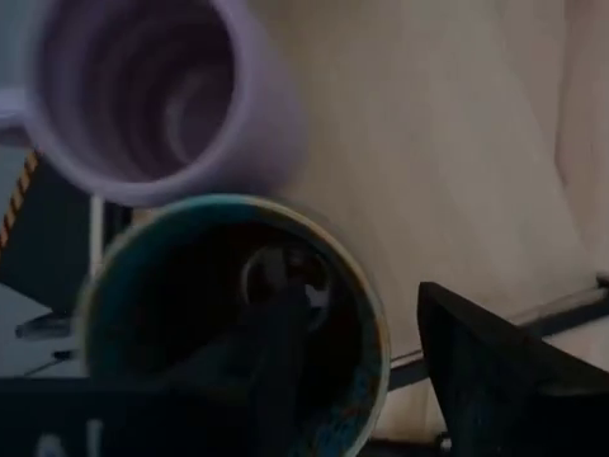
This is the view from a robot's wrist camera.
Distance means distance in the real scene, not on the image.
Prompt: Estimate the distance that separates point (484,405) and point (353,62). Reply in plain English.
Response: 0.197 m

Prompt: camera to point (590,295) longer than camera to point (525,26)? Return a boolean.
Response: False

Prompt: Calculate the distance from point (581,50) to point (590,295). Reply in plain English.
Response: Around 0.249 m, point to point.

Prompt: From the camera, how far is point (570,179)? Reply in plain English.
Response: About 0.348 m.

